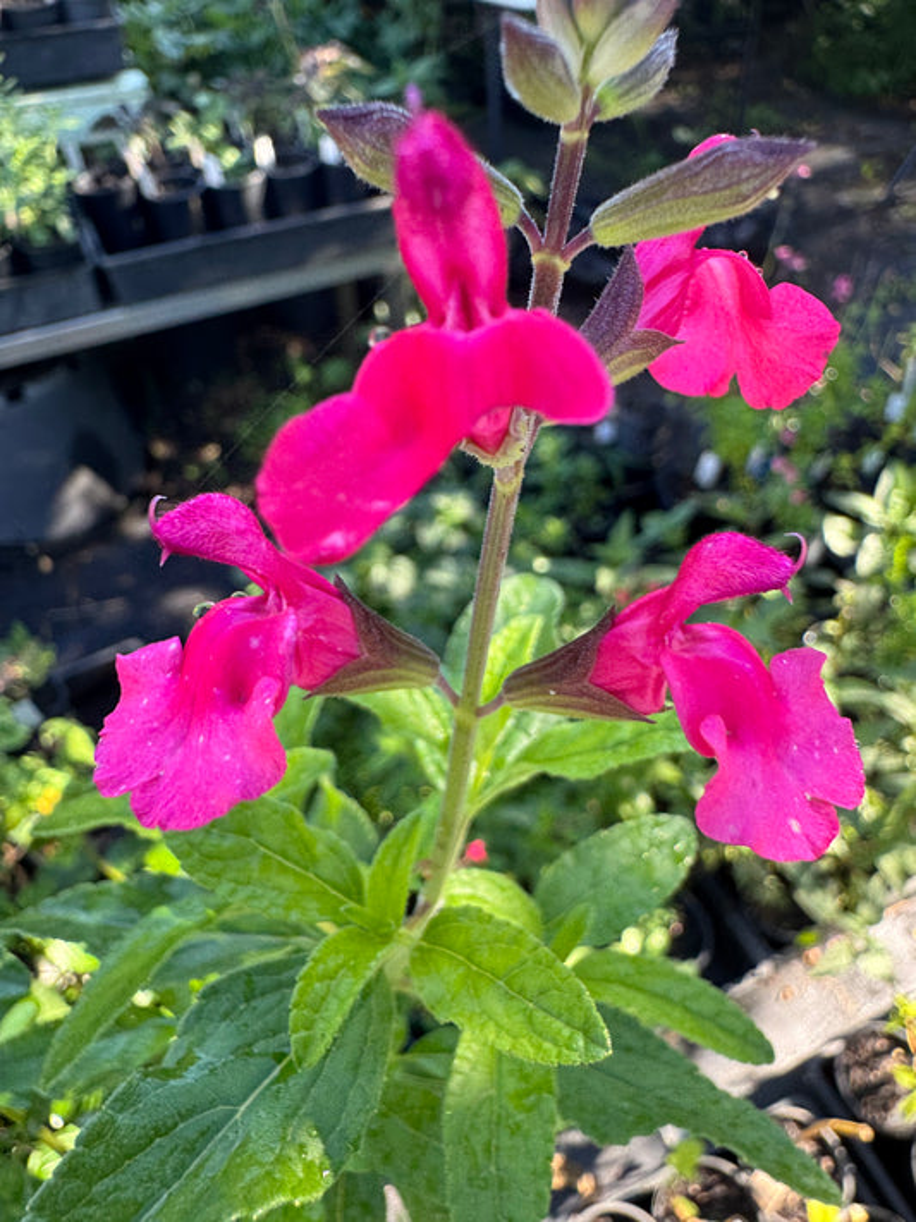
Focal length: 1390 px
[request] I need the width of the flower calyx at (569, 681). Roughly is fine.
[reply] 7 millimetres
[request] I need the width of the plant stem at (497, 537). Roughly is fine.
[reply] 3 millimetres
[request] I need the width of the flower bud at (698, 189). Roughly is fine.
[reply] 6 millimetres
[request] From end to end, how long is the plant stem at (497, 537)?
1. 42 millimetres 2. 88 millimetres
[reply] 2
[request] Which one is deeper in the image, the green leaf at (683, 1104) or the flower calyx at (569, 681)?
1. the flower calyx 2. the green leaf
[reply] 2
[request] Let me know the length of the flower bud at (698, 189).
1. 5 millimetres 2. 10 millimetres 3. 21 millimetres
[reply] 3
